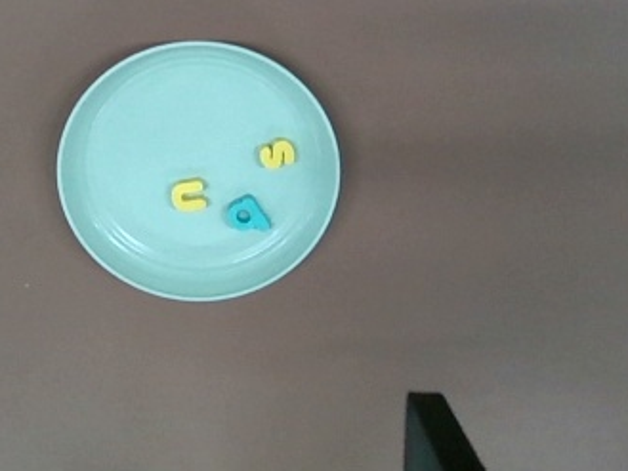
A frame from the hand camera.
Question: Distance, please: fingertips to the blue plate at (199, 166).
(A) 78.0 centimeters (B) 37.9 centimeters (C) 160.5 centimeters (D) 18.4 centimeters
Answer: (B)

